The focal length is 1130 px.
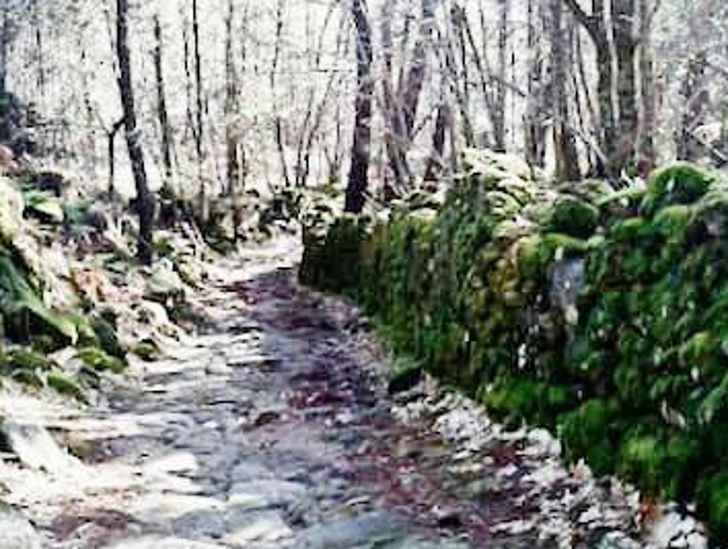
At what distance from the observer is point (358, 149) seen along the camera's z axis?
18.8m

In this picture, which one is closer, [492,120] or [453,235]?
[453,235]

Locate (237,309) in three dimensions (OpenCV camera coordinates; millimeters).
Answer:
(-2056, 569, 18260)

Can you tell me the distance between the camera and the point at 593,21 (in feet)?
25.8

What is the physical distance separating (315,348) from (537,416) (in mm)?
6760

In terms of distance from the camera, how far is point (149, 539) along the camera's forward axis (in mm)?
5838

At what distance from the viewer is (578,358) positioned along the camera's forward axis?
628 cm

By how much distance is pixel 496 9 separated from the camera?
16.2 m

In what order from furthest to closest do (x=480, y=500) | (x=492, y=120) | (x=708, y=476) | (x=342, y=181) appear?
(x=342, y=181), (x=492, y=120), (x=480, y=500), (x=708, y=476)

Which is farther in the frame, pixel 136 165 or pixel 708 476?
pixel 136 165

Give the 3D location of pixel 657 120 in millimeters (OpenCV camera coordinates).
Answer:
(2439, -1283, 9407)

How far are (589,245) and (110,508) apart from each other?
10.3ft

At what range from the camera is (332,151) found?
40442 millimetres

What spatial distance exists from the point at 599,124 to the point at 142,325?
6.58 m

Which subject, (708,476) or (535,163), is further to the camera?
(535,163)

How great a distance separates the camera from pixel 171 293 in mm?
16243

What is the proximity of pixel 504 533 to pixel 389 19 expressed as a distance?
36.6ft

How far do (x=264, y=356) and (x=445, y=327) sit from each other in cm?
391

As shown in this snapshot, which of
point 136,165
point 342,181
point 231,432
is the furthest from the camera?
point 342,181

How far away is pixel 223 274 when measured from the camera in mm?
23482

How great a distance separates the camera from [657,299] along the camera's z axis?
5.54 m

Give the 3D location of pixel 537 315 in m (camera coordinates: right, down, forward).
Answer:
(1.08, 0.26, 7.00)

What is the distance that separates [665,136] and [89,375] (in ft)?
18.4
